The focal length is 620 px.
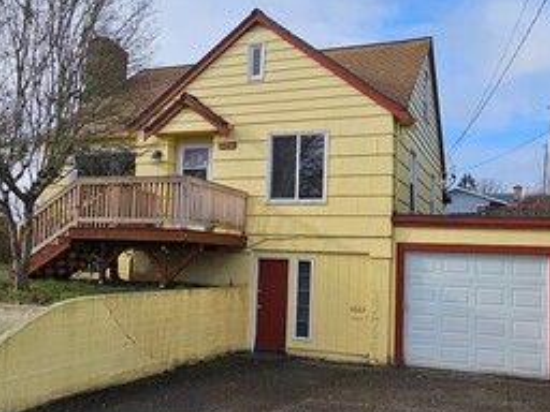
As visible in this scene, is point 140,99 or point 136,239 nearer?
point 136,239

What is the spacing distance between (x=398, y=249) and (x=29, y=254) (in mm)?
6404

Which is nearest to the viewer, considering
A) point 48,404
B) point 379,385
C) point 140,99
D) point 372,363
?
point 48,404

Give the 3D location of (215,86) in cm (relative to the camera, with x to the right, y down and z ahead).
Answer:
(-123, -246, 1290)

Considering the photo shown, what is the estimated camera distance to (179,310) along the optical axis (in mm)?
10179

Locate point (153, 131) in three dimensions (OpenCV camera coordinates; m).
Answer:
(-2.49, -1.52, 12.79)

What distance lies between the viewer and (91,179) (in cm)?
1048

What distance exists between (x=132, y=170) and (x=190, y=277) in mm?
2910

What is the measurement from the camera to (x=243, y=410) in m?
7.56

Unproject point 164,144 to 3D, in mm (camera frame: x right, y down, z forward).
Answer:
(-2326, -1279, 13073)

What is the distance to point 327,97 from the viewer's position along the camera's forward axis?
39.4 ft

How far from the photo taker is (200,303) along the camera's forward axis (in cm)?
1076

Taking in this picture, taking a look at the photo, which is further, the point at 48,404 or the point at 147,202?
the point at 147,202

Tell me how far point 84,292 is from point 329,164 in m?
5.01

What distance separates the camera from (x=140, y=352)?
30.3ft

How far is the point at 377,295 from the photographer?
11.4 meters

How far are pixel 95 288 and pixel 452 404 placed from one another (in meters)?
6.06

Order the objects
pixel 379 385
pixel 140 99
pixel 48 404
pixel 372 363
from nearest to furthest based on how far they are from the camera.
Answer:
1. pixel 48 404
2. pixel 379 385
3. pixel 372 363
4. pixel 140 99

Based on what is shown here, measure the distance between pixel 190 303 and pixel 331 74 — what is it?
5.12m

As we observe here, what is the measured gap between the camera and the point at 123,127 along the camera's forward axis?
442 inches

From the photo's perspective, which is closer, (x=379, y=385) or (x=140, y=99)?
(x=379, y=385)

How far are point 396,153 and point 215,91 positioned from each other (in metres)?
3.92

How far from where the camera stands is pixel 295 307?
1195 centimetres
